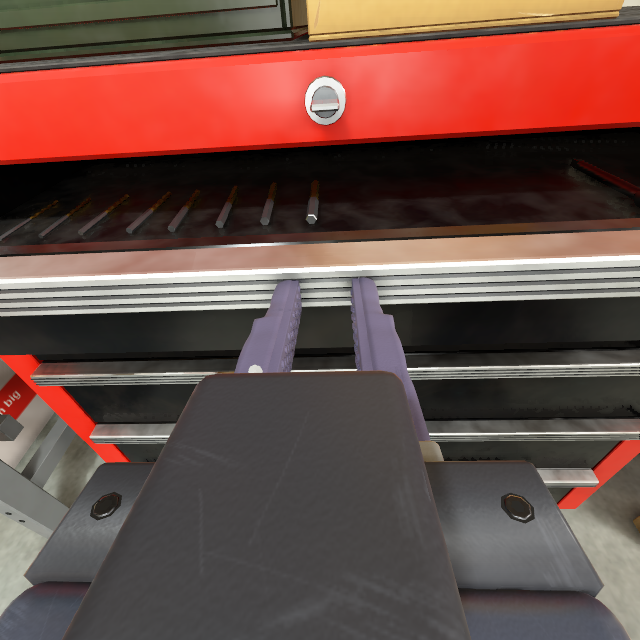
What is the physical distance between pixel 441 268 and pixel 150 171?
1.781 feet

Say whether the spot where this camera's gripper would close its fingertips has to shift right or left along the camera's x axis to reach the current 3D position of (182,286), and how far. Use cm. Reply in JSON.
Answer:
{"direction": "left", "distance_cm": 7.1}

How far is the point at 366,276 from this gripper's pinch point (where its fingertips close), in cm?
2.2

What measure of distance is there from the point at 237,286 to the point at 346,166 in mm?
397

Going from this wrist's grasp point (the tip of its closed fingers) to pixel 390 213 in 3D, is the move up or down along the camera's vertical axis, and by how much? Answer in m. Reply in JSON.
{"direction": "up", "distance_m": 0.103}

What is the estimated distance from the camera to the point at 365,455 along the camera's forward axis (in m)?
0.037

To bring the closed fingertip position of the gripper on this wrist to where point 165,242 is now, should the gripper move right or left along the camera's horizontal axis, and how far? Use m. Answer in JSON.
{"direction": "left", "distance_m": 0.090}

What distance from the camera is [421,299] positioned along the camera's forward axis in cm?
17.1

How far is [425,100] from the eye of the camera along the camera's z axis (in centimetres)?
27.1

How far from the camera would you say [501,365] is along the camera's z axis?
0.442 metres

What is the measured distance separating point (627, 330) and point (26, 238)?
0.557 metres

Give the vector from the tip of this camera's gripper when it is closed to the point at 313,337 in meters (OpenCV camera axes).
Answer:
(-0.007, 0.024, 0.059)

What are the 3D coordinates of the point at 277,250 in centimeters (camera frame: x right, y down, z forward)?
(-2.2, -3.6, 17.6)

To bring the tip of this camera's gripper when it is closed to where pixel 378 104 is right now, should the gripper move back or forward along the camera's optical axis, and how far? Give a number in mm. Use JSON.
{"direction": "forward", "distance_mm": 105}

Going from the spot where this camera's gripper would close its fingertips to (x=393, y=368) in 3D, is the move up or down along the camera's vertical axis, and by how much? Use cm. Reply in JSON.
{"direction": "down", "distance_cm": 2.7}

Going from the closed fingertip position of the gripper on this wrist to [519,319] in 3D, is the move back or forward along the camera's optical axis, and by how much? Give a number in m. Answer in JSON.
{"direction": "forward", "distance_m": 0.043}

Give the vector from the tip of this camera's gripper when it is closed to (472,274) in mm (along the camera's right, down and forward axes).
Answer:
(69, -9, -9)

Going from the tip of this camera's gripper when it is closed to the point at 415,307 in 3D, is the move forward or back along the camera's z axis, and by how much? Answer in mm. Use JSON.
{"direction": "forward", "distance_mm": 39}

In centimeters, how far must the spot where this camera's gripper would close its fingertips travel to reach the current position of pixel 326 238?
3.4

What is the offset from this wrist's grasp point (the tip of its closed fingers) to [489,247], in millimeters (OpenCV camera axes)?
(80, -23, -3)
